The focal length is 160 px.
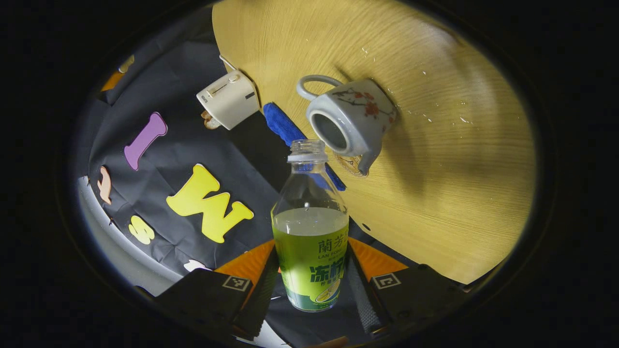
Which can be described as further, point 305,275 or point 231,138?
point 231,138

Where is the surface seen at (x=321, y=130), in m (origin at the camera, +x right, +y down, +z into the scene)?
(0.010, -0.042, 0.119)

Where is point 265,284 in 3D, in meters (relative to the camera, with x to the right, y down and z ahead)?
(-0.027, 0.075, 0.068)

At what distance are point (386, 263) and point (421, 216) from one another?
0.177 m

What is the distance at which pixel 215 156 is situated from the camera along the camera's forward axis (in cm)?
50.8

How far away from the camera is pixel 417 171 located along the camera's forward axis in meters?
0.150

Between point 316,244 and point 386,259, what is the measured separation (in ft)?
0.174

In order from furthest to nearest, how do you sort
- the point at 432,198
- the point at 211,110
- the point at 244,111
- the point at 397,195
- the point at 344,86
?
the point at 244,111 > the point at 211,110 > the point at 397,195 > the point at 432,198 > the point at 344,86

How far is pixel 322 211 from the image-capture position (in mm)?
95

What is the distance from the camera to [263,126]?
55.0 centimetres

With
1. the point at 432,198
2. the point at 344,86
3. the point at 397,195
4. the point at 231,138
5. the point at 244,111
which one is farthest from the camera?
the point at 231,138

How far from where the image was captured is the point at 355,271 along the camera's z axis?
0.258 ft

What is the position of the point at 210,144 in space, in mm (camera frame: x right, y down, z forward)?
(-384, -137, 494)

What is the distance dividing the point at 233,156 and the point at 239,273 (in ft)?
1.774

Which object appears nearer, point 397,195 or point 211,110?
point 397,195

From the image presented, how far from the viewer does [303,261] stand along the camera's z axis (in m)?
0.090

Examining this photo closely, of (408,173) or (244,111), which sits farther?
(244,111)

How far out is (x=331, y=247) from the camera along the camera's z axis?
9.2cm

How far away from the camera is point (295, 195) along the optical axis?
9.9 cm

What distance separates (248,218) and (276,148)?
1.141 ft

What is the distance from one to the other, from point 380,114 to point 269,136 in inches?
20.72

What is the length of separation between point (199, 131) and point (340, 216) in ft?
2.075

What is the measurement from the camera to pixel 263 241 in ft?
2.111
